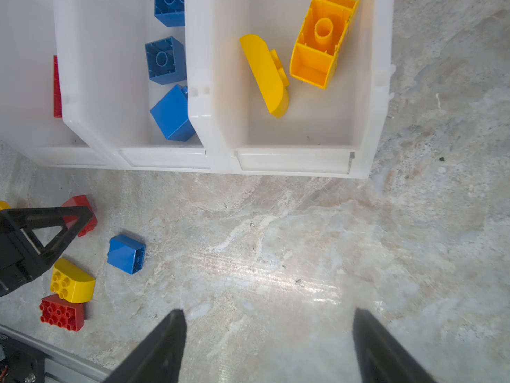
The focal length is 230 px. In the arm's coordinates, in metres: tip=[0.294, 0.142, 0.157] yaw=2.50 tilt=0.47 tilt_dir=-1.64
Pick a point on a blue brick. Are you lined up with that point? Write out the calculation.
Blue brick: pixel (170, 110)
Going straight down, the gripper lands at: (305, 231)
Offset right in the picture: about -0.124 m
Offset up in the picture: about 0.109 m
Picture right, in the arm's axes = (cos(yaw), sin(yaw)) = (cos(2.50), sin(2.50)) = (-0.801, 0.598)
Picture up, in the arm's axes = (-sin(yaw), cos(yaw)) = (-0.598, -0.801)
Move = offset right * picture right + offset up * picture up = -0.124 * (-0.801, 0.598) + 0.109 * (-0.598, -0.801) = (0.034, -0.161) m
Target = tip + move = (0.294, 0.142) + (0.034, -0.161) = (0.328, -0.019) m
Length of the move = sqrt(0.034^2 + (-0.161)^2) = 0.165 m
Lined up (within 0.02 m)? 0.165 >= 0.02, so no
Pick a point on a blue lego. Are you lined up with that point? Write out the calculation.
Blue lego: pixel (165, 51)
Going straight down, the gripper lands at: (305, 231)
Offset right in the picture: about -0.140 m
Offset up in the picture: about 0.170 m
Picture right, in the arm's axes = (cos(yaw), sin(yaw)) = (cos(2.50), sin(2.50)) = (-0.801, 0.598)
Picture up, in the arm's axes = (-sin(yaw), cos(yaw)) = (-0.598, -0.801)
Move = offset right * picture right + offset up * picture up = -0.140 * (-0.801, 0.598) + 0.170 * (-0.598, -0.801) = (0.010, -0.220) m
Target = tip + move = (0.294, 0.142) + (0.010, -0.220) = (0.304, -0.078) m
Length of the move = sqrt(0.010^2 + (-0.220)^2) = 0.220 m
Lined up (within 0.02 m)? 0.220 >= 0.02, so no
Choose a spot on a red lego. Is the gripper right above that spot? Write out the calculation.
Red lego: pixel (63, 314)
Going straight down, the gripper lands at: (305, 231)
Offset right in the picture: about -0.319 m
Offset up in the picture: about -0.124 m
Picture right, in the arm's axes = (cos(yaw), sin(yaw)) = (cos(2.50), sin(2.50)) = (-0.801, 0.598)
Picture up, in the arm's axes = (-sin(yaw), cos(yaw)) = (-0.598, -0.801)
Move = offset right * picture right + offset up * picture up = -0.319 * (-0.801, 0.598) + (-0.124) * (-0.598, -0.801) = (0.330, -0.091) m
Target = tip + move = (0.294, 0.142) + (0.330, -0.091) = (0.624, 0.051) m
Length of the move = sqrt(0.330^2 + (-0.091)^2) = 0.342 m
Lined up (within 0.02 m)? 0.342 >= 0.02, so no
